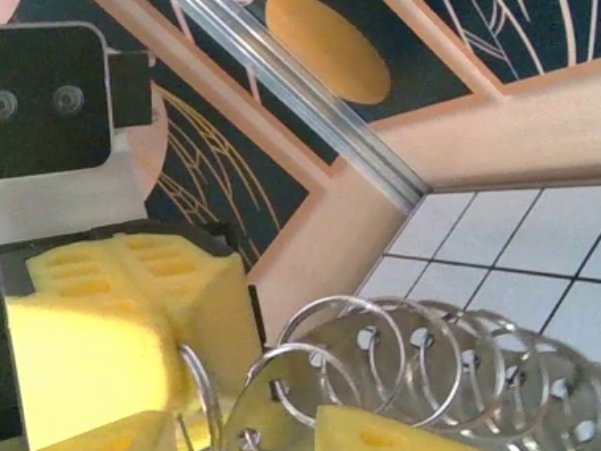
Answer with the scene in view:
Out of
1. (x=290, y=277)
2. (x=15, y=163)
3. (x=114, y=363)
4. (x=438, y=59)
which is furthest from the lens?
(x=290, y=277)

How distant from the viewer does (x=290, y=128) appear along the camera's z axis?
0.827m

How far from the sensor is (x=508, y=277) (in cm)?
59.3

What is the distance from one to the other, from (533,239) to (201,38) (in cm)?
45.7

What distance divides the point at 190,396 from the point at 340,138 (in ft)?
2.464

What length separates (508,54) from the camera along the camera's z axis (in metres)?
0.551

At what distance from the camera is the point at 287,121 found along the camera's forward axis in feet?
2.708

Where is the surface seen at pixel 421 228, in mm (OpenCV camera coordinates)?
(145, 3, 782)

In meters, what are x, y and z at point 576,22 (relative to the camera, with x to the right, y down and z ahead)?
(0.202, -0.150, 0.479)

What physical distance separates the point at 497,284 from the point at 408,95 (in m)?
0.233

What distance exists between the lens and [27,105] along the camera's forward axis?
6.50 inches

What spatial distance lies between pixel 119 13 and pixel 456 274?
495 millimetres

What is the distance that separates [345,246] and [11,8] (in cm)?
51.4

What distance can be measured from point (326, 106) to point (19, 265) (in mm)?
707

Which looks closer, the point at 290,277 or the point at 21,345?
the point at 21,345

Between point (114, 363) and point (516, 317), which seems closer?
point (114, 363)

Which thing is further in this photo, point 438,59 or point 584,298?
point 438,59

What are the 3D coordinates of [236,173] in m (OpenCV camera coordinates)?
(-0.084, -0.067, 0.801)

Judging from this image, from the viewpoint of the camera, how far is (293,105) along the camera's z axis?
82.2 centimetres

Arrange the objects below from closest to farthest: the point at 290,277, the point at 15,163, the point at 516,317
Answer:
the point at 15,163
the point at 516,317
the point at 290,277

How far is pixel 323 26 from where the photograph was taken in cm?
68.8

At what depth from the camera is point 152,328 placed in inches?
4.03

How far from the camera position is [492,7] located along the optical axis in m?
0.515
